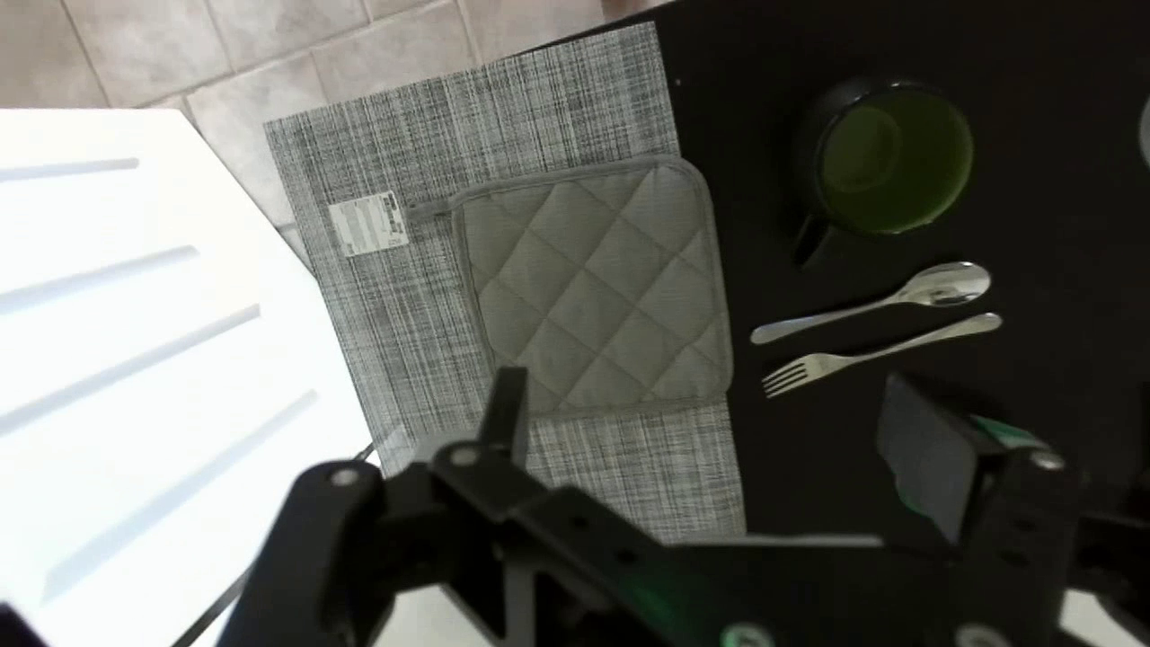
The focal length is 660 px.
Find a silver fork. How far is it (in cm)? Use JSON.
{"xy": [816, 365], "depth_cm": 52.9}
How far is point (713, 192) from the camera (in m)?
0.497
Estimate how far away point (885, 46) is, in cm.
44.4
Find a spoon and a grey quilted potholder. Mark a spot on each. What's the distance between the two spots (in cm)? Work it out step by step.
Spoon: at (948, 284), depth ≈ 48.3 cm
Grey quilted potholder: at (585, 241), depth ≈ 52.5 cm
Offset across the image ≈ 26.8 cm
Depth offset = 52.5 - 48.3 = 4.2 cm
Distance = √(offset across the image² + depth offset²) = √(26.8² + 4.2²) = 27.1 cm
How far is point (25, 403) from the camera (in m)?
0.763
